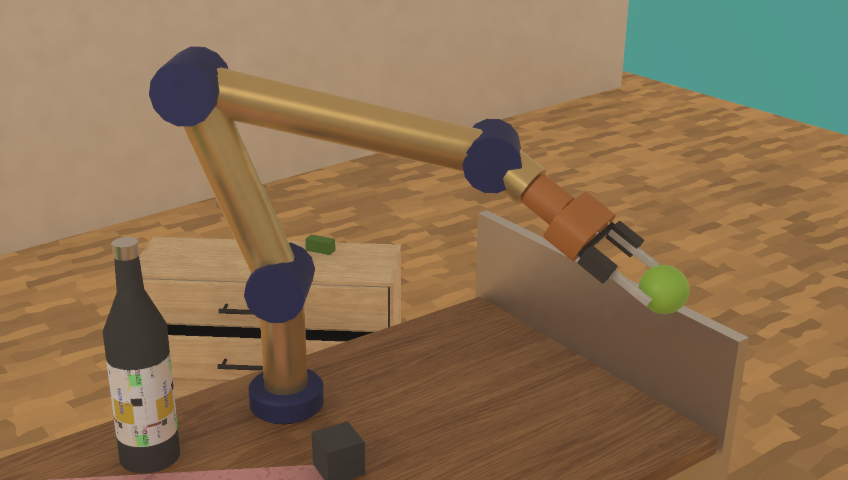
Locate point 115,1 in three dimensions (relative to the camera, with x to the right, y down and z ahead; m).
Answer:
(-1.127, -0.872, 3.780)

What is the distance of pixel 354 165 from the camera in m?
4.71

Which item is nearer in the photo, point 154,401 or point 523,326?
point 154,401

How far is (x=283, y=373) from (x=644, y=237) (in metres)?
2.81

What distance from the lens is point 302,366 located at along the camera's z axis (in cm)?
140.1

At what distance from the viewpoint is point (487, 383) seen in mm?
1501

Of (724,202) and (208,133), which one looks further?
(724,202)

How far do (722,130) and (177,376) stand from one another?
3664 mm

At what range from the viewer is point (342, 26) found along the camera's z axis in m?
4.51

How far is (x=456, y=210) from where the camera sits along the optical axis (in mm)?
4225

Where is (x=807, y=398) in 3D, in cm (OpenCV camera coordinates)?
(109.3, 45.2, 294.8)

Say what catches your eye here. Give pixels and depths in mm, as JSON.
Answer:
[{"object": "bottle", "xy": [139, 370], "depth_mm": 1240}]

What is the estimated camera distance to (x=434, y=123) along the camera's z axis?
1.35 m

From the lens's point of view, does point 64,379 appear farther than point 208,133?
Yes

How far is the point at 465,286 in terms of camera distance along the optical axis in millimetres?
3586

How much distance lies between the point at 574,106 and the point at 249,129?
2014 millimetres

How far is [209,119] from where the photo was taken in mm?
1253

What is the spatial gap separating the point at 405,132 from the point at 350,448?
1.327 feet
